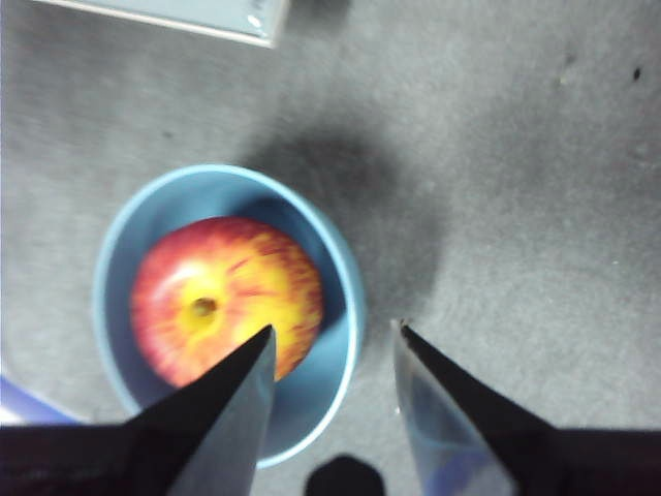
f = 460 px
Which is closer to the hand's fingertips, the apple at pixel (221,278) or the blue bowl at pixel (187,195)?
Answer:
The apple
